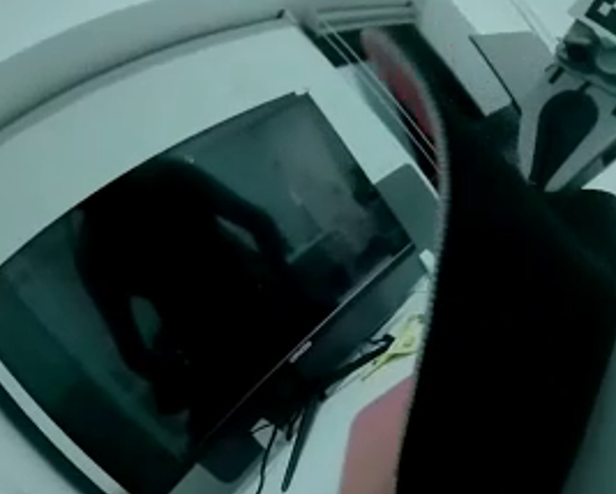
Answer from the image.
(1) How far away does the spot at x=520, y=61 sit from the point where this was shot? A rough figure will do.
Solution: 1042 mm
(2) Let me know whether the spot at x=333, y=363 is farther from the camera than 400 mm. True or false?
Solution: true
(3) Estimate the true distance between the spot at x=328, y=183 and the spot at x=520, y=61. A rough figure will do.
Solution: 938 mm
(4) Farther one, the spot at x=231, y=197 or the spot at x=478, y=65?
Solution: the spot at x=478, y=65
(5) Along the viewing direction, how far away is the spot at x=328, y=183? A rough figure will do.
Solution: 631 mm
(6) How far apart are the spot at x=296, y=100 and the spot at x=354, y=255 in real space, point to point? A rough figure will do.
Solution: 299 mm
